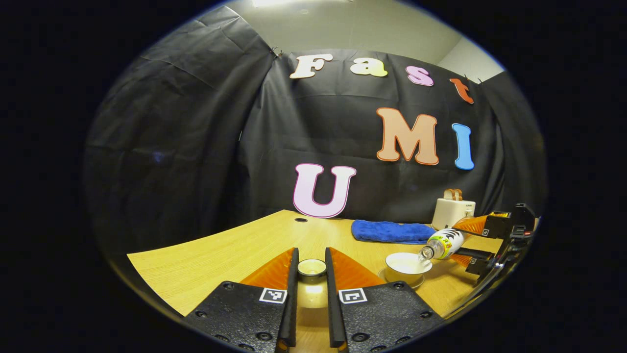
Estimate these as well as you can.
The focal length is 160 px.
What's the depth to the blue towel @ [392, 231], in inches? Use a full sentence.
The distance between the lens and the blue towel @ [392, 231] is 18.9 inches.

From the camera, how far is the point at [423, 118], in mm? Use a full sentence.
The distance from the camera to the point at [423, 118] is 659 millimeters.

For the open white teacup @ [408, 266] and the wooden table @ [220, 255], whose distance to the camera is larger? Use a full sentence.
For the open white teacup @ [408, 266] versus the wooden table @ [220, 255], the deeper object is the wooden table.

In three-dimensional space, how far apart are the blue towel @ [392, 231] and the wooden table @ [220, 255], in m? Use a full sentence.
From the blue towel @ [392, 231] to the wooden table @ [220, 255] it is 0.527 meters.

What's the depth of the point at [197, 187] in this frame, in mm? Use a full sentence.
The z-distance from the camera to the point at [197, 187] is 545 millimeters.

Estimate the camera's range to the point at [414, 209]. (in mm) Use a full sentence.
The camera sees the point at [414, 209] at a depth of 709 millimeters.

